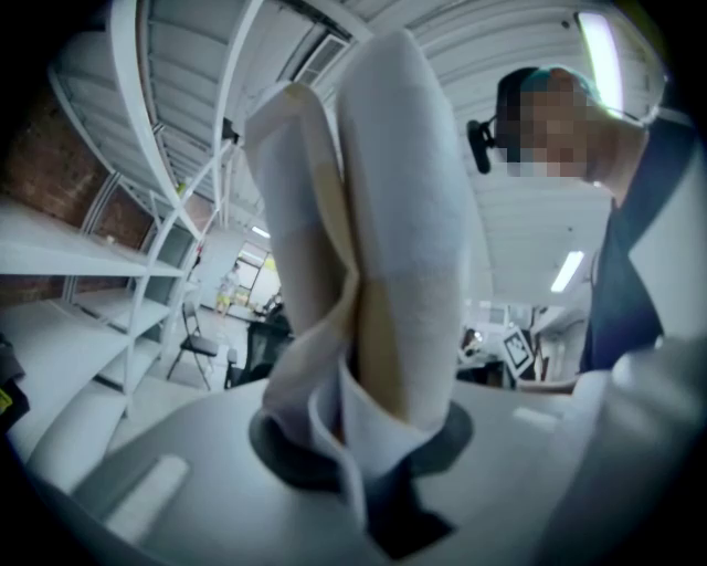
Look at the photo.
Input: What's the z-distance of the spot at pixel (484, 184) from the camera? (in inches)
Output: It's roughly 53.4 inches from the lens.
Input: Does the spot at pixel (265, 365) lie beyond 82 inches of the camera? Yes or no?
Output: No.
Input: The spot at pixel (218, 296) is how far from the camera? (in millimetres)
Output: Approximately 3553 millimetres.
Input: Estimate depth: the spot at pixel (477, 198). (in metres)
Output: 1.561 metres.
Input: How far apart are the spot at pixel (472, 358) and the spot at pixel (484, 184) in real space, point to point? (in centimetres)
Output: Somewhere around 202.1 centimetres.
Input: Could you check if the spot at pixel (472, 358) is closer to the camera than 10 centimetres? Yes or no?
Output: No.
